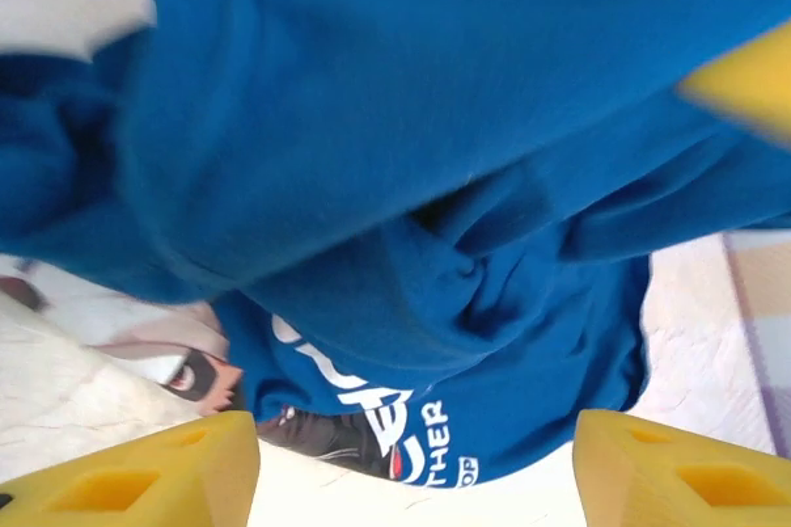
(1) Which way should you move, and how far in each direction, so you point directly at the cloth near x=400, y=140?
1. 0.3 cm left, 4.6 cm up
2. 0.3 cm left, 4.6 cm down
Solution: 1
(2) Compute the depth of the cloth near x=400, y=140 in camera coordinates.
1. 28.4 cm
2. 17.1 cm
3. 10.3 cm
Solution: 3
